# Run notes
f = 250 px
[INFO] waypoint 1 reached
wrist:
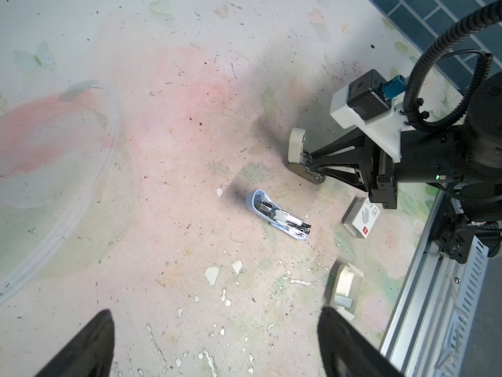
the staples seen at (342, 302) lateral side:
Right.
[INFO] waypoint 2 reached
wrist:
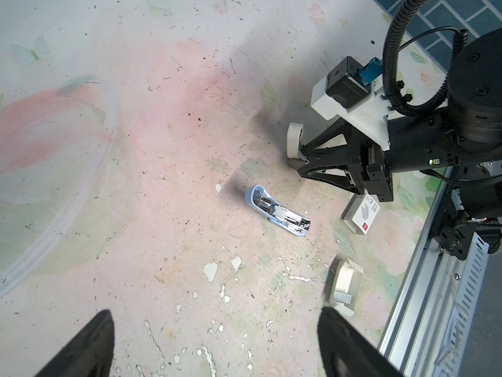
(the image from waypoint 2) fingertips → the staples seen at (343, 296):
33 centimeters.
